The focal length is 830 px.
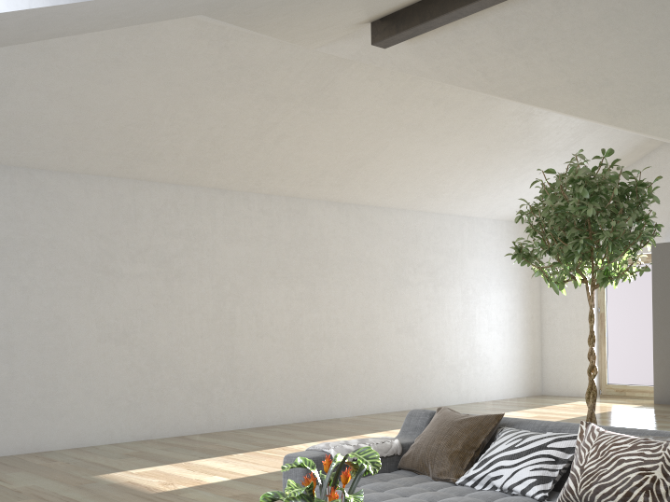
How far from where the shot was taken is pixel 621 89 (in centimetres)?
686

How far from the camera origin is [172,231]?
9462 mm

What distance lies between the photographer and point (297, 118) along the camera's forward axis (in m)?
8.85

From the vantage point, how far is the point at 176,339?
9.37m

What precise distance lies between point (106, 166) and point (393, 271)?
403 centimetres

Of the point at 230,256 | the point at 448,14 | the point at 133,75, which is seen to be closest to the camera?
the point at 448,14

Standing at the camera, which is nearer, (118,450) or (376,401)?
(118,450)

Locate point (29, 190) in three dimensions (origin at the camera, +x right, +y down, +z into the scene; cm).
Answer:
(-293, -55, 863)

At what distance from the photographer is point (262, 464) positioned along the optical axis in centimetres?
709

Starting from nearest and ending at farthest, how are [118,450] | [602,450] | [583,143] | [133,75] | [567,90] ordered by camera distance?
[602,450]
[567,90]
[133,75]
[118,450]
[583,143]

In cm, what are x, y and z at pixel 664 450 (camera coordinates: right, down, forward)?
(122, 73, 289)

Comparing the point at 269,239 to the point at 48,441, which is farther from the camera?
the point at 269,239

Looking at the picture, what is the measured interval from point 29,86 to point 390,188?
463 centimetres

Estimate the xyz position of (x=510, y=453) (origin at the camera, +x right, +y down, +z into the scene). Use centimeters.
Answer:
(77, 89, 354)

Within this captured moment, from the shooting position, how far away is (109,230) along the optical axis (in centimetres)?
906

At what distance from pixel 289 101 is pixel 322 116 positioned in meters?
0.50

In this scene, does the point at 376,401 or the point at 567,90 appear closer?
the point at 567,90

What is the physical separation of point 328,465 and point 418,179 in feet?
28.2

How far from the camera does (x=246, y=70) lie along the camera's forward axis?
795 cm

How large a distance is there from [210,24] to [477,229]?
6.14 metres

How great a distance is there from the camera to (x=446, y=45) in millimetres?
7114

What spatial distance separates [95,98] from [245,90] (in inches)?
52.1

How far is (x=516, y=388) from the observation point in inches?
496
